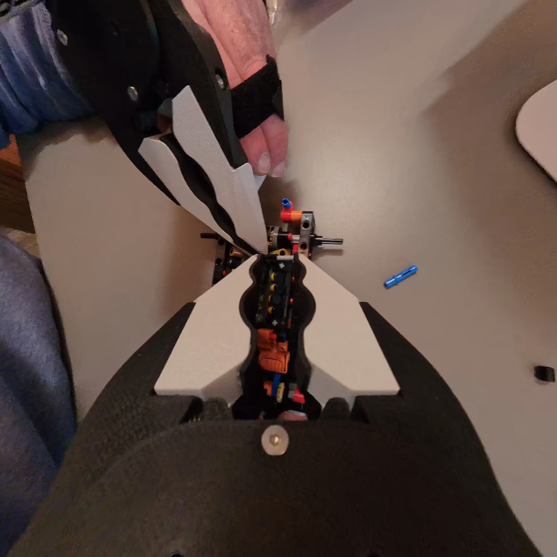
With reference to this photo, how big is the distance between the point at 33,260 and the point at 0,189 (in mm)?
317

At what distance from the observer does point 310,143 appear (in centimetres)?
20.3

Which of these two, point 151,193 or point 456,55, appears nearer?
point 456,55

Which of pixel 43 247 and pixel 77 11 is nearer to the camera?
pixel 77 11

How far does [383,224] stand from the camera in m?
0.180

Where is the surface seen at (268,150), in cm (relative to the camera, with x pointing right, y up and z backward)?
(-0.6, 8.2, -15.1)

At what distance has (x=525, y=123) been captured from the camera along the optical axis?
0.523ft

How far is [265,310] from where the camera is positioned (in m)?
0.162

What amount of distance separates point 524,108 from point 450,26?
0.295ft

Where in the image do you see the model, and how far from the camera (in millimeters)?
[304, 229], 170 millimeters

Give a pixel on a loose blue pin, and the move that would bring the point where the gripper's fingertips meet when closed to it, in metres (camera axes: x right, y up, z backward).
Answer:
(401, 276), offset (0.087, -0.013, -0.015)

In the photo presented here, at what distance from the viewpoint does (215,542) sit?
0.037m

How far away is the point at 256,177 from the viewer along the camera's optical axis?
0.160m

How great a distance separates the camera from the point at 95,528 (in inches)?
1.51

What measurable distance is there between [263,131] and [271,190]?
0.064 meters

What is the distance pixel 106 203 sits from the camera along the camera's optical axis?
257 millimetres

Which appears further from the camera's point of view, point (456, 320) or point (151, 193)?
point (151, 193)

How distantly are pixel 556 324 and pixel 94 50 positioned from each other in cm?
30.1

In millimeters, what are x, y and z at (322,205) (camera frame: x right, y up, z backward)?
(37, 60, -194)
